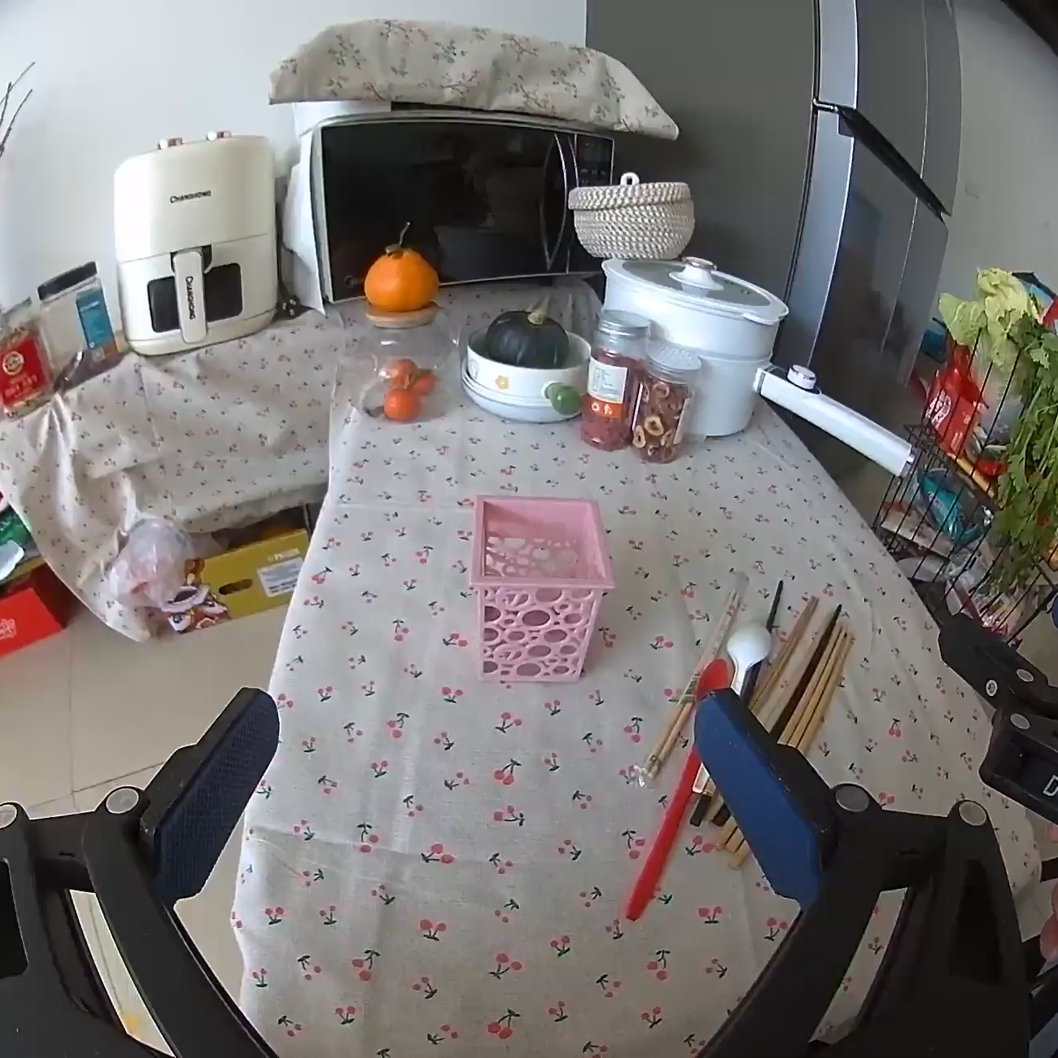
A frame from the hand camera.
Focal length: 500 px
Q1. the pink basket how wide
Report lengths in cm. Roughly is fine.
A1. approx. 7 centimetres

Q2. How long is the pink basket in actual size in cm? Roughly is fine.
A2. approx. 12 centimetres

